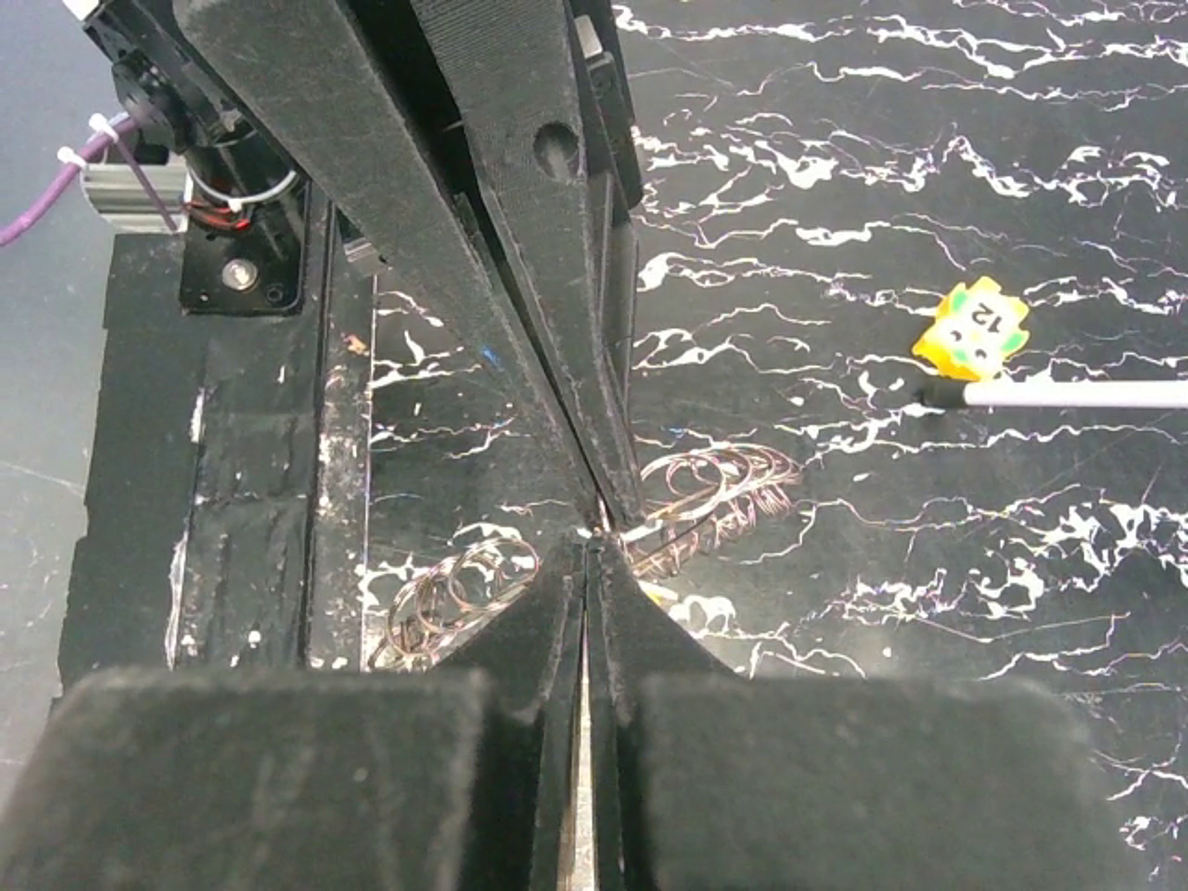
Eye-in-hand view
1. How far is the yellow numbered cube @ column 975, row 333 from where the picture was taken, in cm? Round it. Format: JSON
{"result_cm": 46}
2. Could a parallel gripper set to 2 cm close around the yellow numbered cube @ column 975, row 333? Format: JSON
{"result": false}
